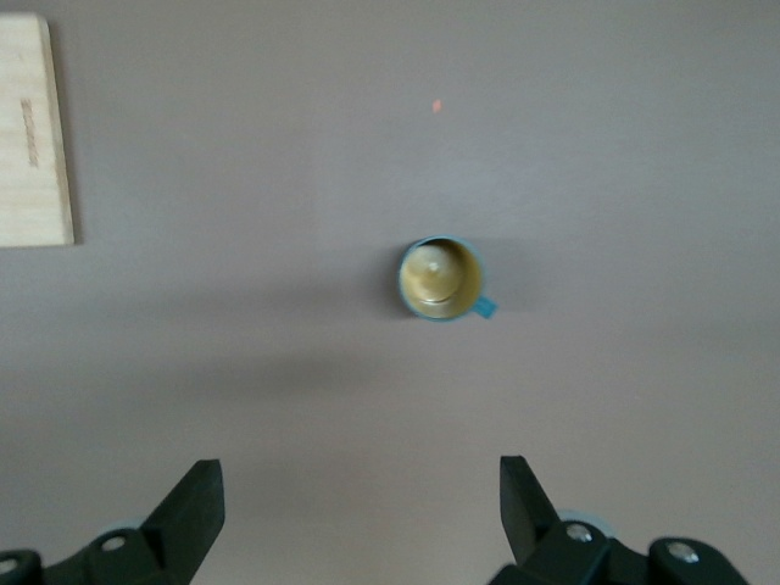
In the real world, how wide is the cup (inches)?
Answer:
3.7
How far off is the cup from whoever took this picture (inches)?
Answer:
21.3
